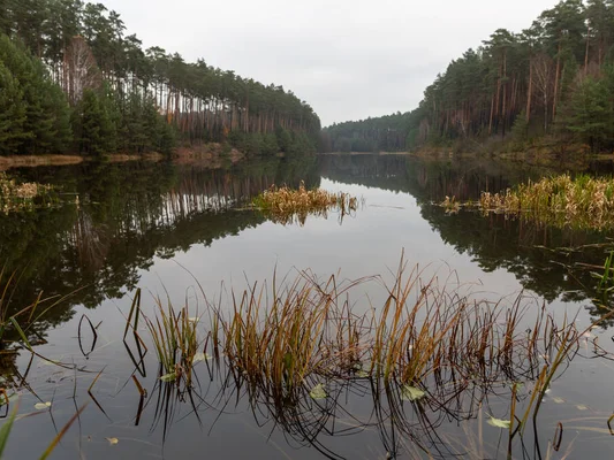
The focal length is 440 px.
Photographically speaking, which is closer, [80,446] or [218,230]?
[80,446]

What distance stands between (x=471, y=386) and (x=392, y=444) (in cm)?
107

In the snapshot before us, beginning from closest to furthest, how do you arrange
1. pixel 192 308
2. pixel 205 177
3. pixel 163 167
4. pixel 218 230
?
pixel 192 308 < pixel 218 230 < pixel 205 177 < pixel 163 167

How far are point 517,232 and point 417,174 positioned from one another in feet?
83.9

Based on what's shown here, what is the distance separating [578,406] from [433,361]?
1.13 m

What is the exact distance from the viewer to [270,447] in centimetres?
298

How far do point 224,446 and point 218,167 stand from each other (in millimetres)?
43623

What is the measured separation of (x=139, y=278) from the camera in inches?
267

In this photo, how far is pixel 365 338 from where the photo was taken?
4572 millimetres

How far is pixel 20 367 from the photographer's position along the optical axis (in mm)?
3901

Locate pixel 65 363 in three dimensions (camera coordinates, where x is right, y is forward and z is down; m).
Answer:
(-2.20, 4.00, 1.22)

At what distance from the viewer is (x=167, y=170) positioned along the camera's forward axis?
115 feet

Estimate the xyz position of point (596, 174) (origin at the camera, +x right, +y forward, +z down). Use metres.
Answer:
(15.85, 24.00, -3.07)

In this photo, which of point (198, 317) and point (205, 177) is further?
point (205, 177)

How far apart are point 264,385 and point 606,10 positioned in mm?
65413

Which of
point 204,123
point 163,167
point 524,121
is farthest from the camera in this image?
point 204,123

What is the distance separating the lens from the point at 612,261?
288 inches

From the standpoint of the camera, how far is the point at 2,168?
99.7ft

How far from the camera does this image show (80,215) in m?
12.8

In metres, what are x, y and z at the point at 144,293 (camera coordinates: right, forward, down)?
(-2.23, 6.03, 0.88)

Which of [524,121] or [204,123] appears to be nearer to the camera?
[524,121]

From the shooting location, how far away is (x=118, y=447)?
295 cm

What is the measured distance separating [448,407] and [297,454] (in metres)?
1.27
